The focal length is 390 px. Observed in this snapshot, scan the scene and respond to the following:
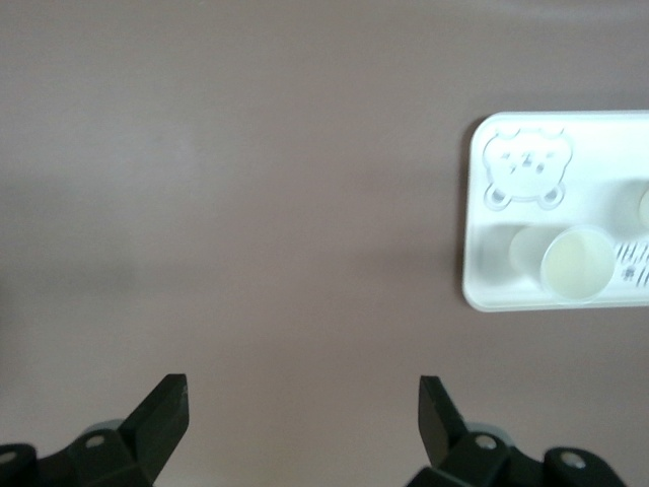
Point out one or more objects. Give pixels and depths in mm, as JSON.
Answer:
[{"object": "tray", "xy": [507, 284], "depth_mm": 463}]

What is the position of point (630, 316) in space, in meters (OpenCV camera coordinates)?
(0.376, 0.085, 0.485)

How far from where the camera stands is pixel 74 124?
0.407 metres

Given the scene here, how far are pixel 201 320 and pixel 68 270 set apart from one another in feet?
0.514

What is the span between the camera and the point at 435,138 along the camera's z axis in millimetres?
429

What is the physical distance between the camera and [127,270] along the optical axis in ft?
1.446

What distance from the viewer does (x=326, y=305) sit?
461 mm

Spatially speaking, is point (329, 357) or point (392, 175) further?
point (329, 357)

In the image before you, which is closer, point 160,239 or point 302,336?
point 160,239

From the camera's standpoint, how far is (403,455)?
1.659 ft

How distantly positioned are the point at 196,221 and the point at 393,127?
9.44 inches

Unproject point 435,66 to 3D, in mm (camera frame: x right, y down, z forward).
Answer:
(114, -192, 414)

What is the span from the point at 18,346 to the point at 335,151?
42.8 cm

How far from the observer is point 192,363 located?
46.6 cm

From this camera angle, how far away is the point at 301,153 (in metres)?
0.425

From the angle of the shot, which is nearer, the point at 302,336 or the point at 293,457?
the point at 302,336

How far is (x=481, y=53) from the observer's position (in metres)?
0.414

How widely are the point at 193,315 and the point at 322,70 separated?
307 millimetres
